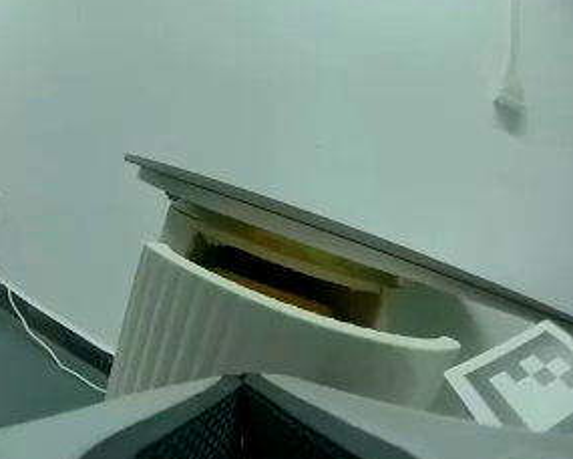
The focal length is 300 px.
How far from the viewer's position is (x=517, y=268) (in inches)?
33.02

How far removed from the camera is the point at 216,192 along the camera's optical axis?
24.4 cm

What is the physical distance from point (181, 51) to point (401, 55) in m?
0.70

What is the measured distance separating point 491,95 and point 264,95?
714mm

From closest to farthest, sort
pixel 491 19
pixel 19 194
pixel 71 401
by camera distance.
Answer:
pixel 71 401, pixel 491 19, pixel 19 194

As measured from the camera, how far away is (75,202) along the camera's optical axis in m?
0.92

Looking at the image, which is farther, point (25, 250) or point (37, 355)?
point (25, 250)

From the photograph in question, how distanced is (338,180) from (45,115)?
1.12 metres

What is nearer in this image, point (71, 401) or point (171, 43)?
point (71, 401)

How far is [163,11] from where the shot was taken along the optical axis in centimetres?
88.4

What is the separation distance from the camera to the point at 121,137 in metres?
0.90

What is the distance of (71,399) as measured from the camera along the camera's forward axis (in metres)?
0.75

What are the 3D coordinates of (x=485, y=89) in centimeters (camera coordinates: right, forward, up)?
(63.3, 83.1, 43.1)

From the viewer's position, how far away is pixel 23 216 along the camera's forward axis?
3.063 feet

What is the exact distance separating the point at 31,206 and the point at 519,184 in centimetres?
171.0

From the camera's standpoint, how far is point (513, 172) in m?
0.83

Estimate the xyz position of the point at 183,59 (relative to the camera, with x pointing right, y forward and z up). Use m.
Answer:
(-0.327, 0.882, 0.565)

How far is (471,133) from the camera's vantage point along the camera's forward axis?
2.751 feet

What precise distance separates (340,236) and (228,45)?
2.955 feet

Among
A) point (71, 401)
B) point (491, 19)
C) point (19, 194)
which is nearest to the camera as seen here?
point (71, 401)

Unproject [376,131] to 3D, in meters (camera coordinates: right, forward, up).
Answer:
(0.267, 0.856, 0.283)

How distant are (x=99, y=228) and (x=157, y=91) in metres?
0.51
